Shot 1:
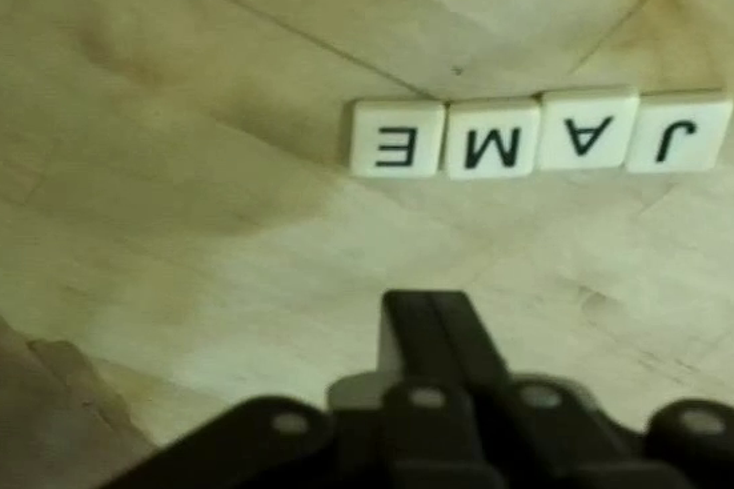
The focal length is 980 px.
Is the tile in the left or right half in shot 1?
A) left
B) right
B) right
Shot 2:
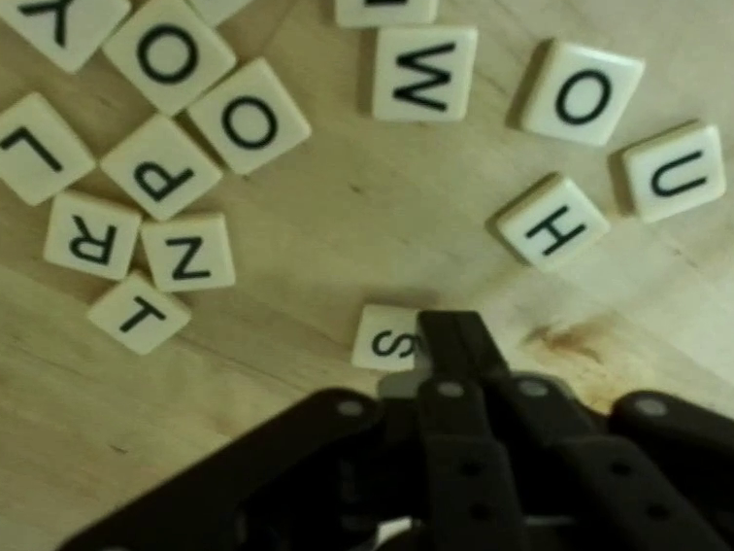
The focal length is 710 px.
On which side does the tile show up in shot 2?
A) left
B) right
B) right
